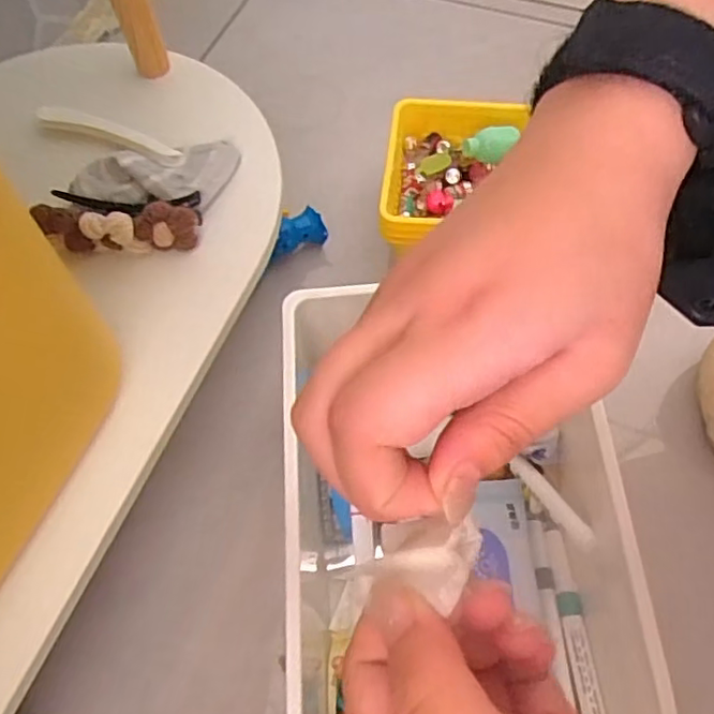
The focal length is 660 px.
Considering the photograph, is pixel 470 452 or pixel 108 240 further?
pixel 108 240

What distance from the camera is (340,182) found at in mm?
573

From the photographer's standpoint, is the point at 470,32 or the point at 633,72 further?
the point at 470,32

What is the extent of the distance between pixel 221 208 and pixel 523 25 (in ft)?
1.29

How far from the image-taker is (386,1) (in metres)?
0.66

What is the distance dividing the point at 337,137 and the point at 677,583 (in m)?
0.43

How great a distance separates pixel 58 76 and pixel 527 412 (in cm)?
45.1

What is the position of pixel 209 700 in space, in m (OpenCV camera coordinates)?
(-0.088, 0.206, 0.394)

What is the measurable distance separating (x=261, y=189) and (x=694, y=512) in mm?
343

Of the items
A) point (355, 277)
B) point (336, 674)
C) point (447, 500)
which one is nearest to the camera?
point (447, 500)

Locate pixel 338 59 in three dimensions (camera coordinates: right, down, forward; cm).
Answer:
(-1.8, -28.8, 63.6)

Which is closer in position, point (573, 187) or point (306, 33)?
point (573, 187)

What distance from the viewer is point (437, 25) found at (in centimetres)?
63.6

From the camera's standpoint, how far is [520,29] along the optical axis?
0.62 metres

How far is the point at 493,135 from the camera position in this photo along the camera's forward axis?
466 millimetres

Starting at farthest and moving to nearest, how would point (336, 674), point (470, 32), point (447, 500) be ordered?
point (470, 32) → point (336, 674) → point (447, 500)

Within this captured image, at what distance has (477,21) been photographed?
632mm

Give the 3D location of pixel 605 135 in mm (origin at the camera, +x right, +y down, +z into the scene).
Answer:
(67, -60, 178)

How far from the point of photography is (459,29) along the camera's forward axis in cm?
63.3

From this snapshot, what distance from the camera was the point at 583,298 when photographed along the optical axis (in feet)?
0.54

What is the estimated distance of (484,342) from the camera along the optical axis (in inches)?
6.15

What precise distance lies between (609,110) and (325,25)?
549mm

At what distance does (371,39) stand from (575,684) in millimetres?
582
